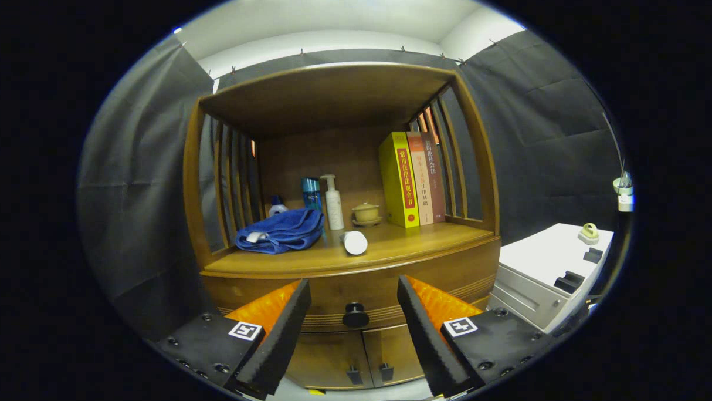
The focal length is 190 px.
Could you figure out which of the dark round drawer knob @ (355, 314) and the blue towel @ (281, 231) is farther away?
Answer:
The blue towel.
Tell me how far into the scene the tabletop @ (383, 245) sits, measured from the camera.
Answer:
Somewhere near 0.354m.
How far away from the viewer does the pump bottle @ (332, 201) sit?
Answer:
The camera is 0.597m from the pump bottle @ (332, 201).
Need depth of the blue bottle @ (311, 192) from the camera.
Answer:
Depth: 0.573m.
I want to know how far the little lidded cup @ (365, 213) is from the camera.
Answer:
The camera is 0.568m from the little lidded cup @ (365, 213).
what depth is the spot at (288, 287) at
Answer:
I'd estimate 0.128m.
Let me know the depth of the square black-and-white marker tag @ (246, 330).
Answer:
Maybe 0.058m.
